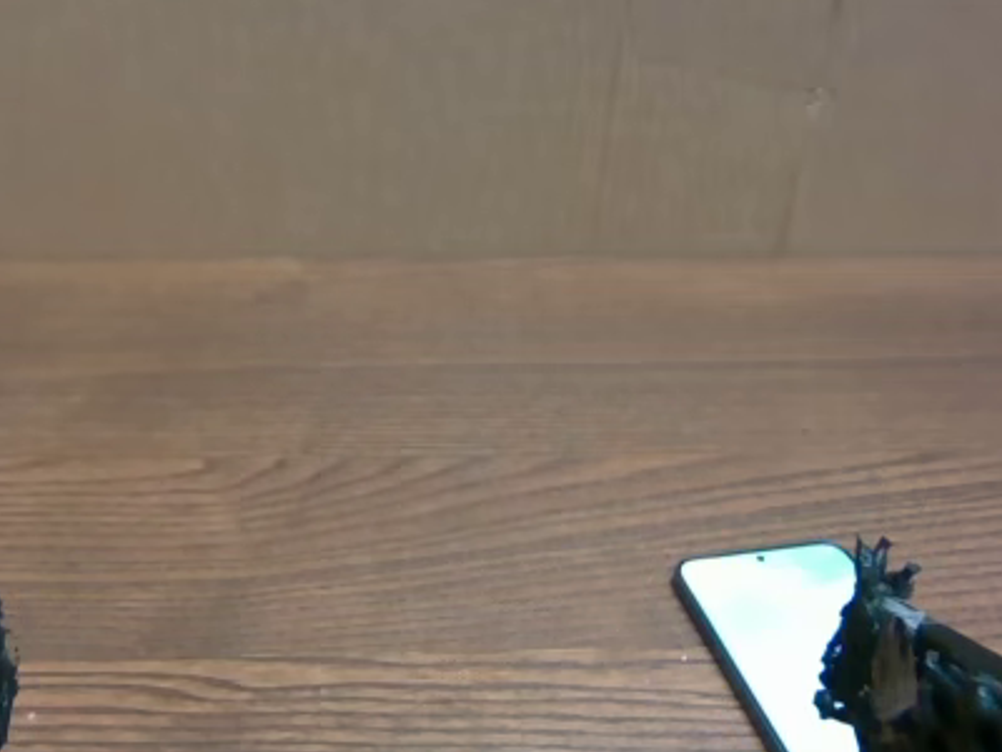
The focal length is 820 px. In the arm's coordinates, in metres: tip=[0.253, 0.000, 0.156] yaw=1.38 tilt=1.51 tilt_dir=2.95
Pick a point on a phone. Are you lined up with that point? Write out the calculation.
Phone: at (765, 597)
Going straight down, the gripper lands: below the image
Error right in the image ≈ 0.143 m
Error up in the image ≈ 0.160 m
Image right, in the arm's axes = (cos(yaw), sin(yaw)) = (cos(1.38), sin(1.38)) = (0.190, 0.982)
Image up, in the arm's axes = (-sin(yaw), cos(yaw)) = (-0.982, 0.190)
Move = error right × image right + error up × image up = 0.143 × (0.190, 0.982) + 0.160 × (-0.982, 0.190) = (-0.130, 0.171) m
New position = tip + move = (0.253, 0.000) + (-0.130, 0.171) = (0.123, 0.171) m
Length of the move = √((-0.130)² + 0.171²) = 0.215 m
Lined up (within 0.02 m)? 0.215 ≥ 0.02, so no
